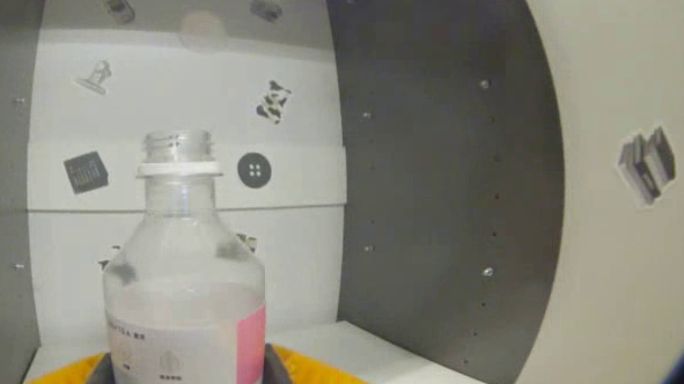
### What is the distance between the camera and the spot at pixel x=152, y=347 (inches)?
roughly 3.7 inches

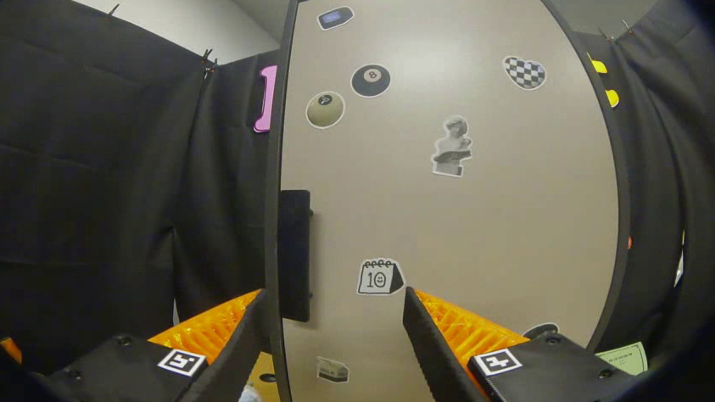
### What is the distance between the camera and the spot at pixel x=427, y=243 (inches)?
roughly 9.4 inches

